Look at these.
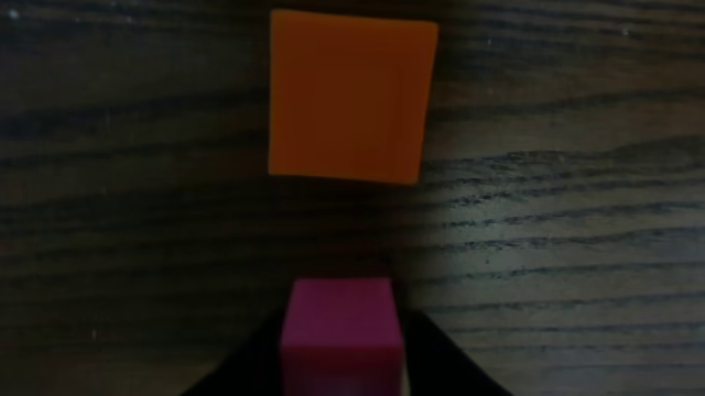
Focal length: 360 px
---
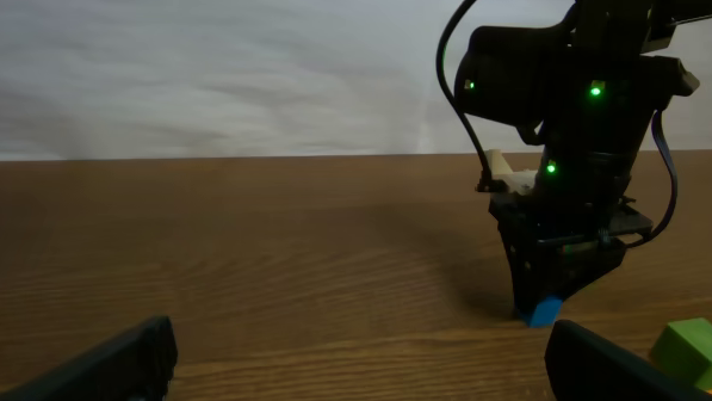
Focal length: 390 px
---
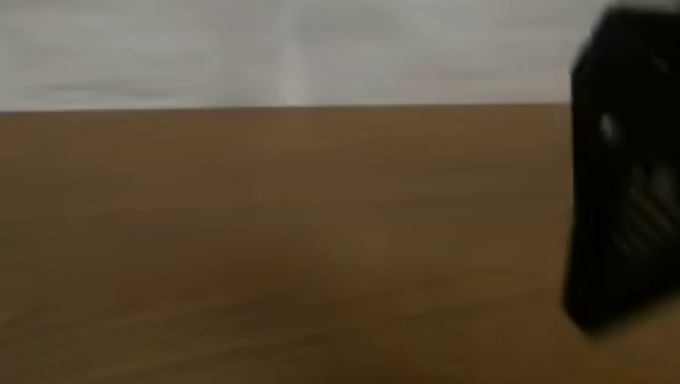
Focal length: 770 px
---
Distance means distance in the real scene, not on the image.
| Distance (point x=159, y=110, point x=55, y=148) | 12 cm. |
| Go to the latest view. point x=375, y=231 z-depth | 53 cm. |
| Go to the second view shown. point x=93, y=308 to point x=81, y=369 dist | 32 cm. |
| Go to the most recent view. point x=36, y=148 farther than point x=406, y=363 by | 14 cm. |
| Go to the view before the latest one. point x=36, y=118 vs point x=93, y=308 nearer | Point x=93, y=308. |
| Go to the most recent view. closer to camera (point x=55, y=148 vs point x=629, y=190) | Point x=629, y=190. |
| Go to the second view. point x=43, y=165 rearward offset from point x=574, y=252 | 29 cm. |
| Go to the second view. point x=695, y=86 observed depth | 22 cm. |
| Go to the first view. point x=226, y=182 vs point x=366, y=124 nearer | Point x=366, y=124. |
